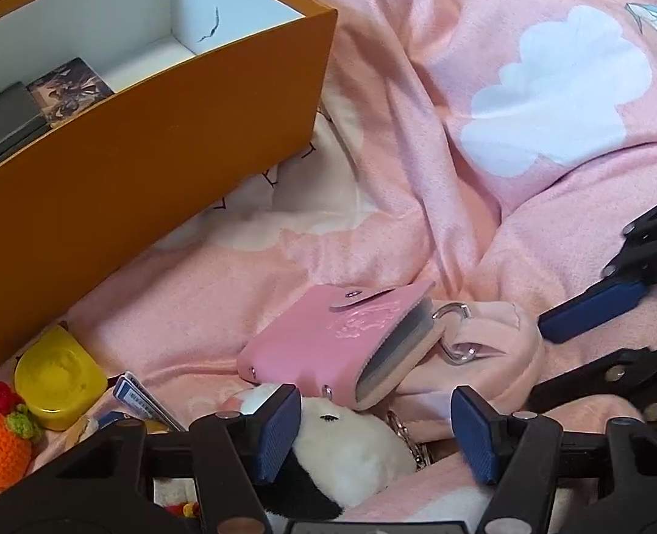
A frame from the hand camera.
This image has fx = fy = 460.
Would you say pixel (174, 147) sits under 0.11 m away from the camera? no
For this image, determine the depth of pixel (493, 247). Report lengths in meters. 0.282
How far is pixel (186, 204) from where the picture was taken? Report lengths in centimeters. 27.8
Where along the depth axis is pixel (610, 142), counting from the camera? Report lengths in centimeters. 25.1
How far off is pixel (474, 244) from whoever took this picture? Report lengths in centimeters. 29.0
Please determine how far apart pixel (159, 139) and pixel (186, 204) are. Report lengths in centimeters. 6.4
